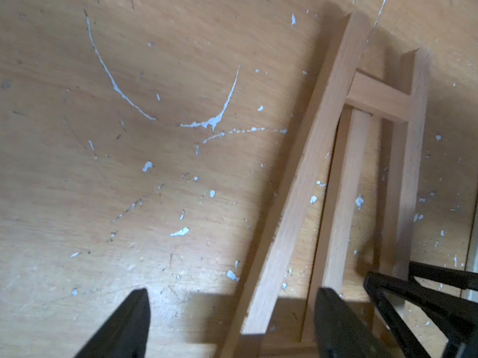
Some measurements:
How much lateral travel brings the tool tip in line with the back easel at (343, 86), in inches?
right by 3.5
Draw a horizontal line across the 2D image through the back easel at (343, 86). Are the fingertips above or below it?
below
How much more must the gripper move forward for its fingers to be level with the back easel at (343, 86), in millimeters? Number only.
139
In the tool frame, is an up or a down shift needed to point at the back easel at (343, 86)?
up
